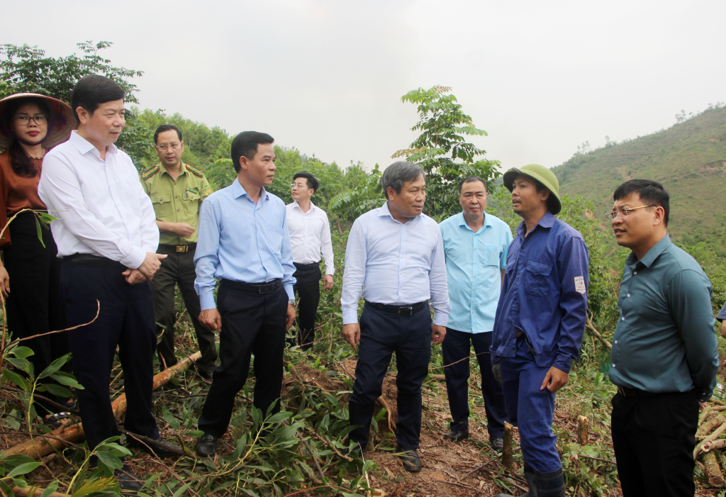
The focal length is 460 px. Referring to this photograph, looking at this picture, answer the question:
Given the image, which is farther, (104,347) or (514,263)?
(514,263)

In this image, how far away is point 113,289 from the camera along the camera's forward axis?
7.88 ft

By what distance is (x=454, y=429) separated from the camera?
3.68 metres

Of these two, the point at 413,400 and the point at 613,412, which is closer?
the point at 613,412

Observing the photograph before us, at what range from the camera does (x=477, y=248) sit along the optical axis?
377 cm

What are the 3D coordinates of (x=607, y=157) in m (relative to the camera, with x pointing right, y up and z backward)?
(23.86, 8.84, -44.38)

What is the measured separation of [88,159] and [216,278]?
3.25ft

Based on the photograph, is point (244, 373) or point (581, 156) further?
point (581, 156)

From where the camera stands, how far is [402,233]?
3.14 meters

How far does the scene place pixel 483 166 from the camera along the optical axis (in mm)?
8945

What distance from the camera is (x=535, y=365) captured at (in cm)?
251

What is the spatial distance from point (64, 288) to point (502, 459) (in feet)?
9.68

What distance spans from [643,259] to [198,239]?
8.31ft

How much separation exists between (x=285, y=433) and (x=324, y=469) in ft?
1.30

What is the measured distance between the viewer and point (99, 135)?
96.5 inches

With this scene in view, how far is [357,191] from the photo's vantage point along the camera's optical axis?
11.6 meters

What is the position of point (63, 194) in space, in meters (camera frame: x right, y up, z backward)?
(-1.51, 0.27, -2.30)

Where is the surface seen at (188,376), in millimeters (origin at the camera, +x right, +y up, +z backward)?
(-1528, -1127, -4000)

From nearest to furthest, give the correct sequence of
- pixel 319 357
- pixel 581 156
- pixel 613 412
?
pixel 613 412 < pixel 319 357 < pixel 581 156

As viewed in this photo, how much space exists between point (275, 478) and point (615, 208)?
236 centimetres

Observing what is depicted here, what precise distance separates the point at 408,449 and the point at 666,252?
2013 mm

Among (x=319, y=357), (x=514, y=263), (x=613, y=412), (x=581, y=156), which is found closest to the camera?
(x=613, y=412)

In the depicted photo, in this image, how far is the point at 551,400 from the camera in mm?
2496
